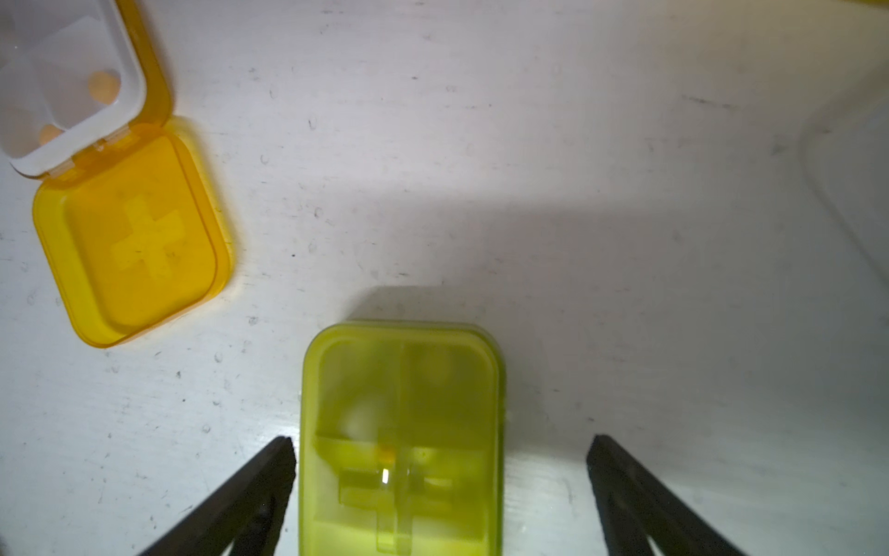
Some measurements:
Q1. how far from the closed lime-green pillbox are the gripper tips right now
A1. 1.9 centimeters

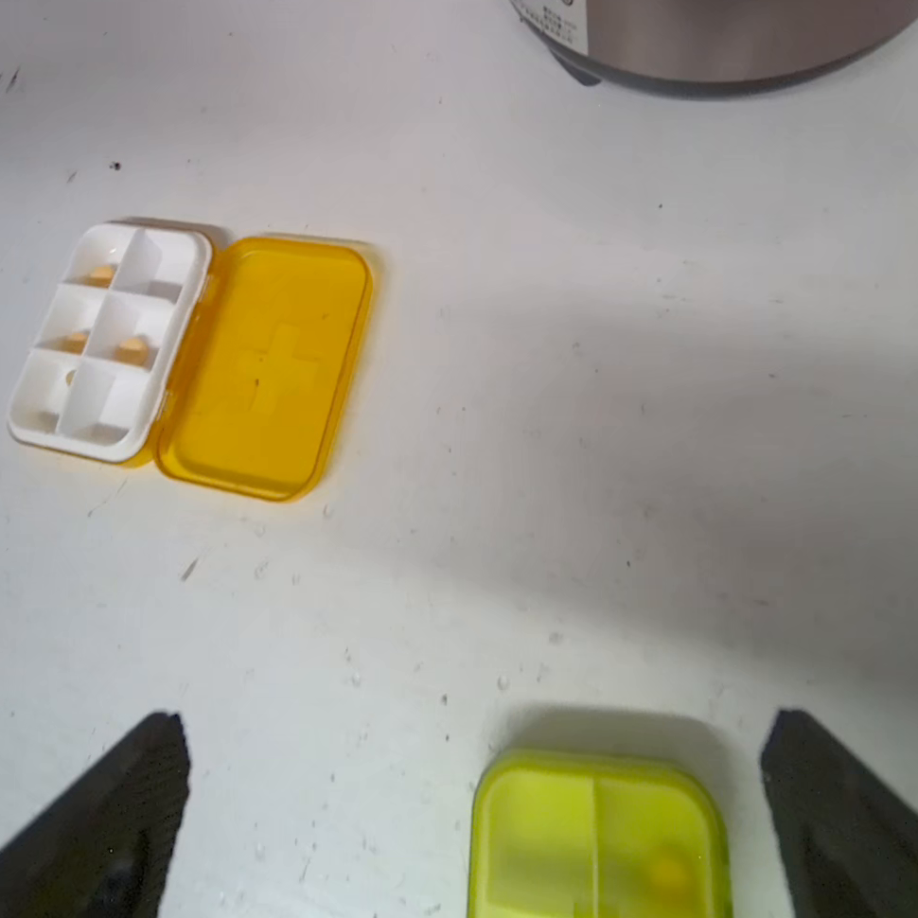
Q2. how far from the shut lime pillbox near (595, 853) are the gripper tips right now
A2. 10.9 centimeters

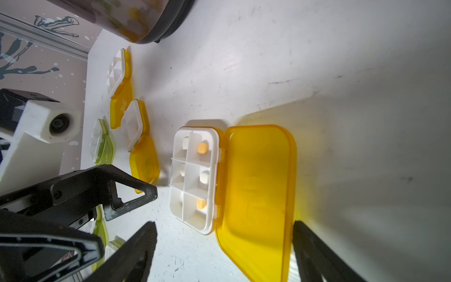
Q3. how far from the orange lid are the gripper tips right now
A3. 4.3 centimeters

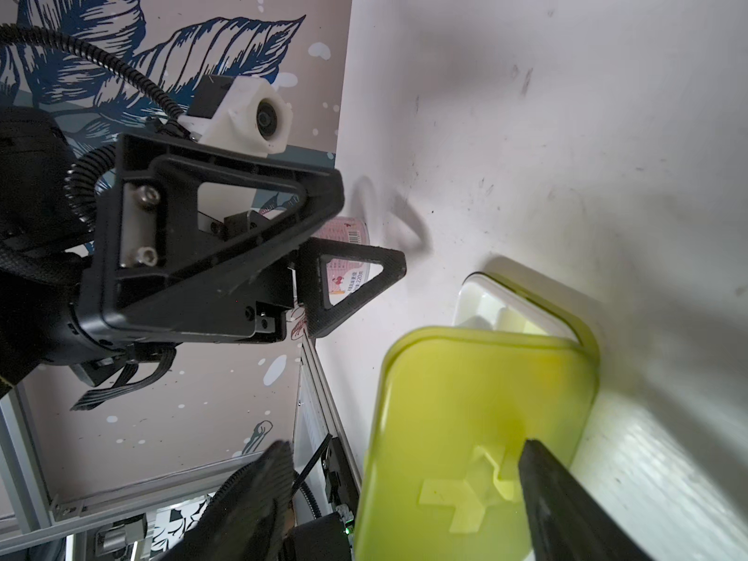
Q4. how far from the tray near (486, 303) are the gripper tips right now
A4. 7.9 centimeters

